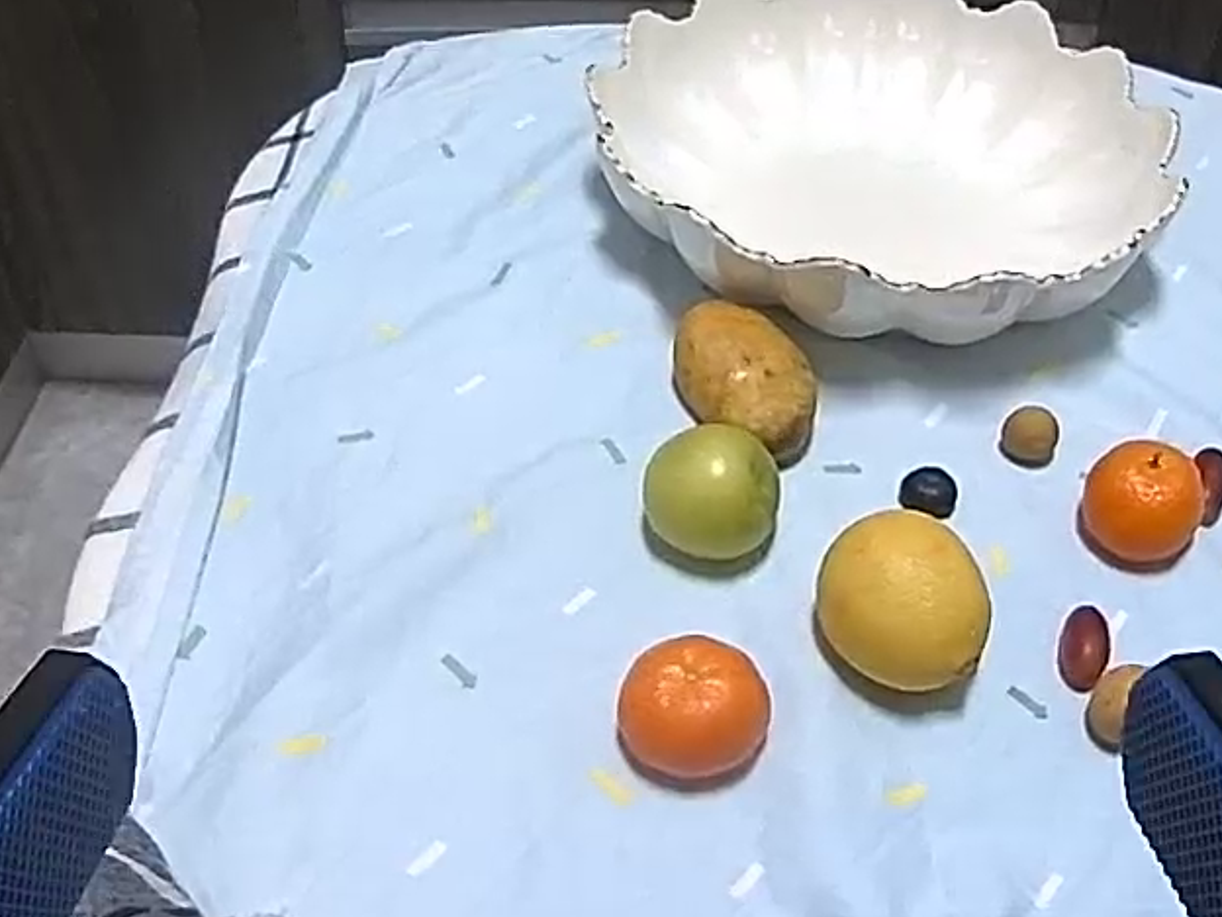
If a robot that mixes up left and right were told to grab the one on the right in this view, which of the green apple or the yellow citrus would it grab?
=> the green apple
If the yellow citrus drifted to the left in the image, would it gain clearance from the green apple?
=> no
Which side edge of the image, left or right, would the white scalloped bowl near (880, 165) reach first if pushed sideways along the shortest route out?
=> right
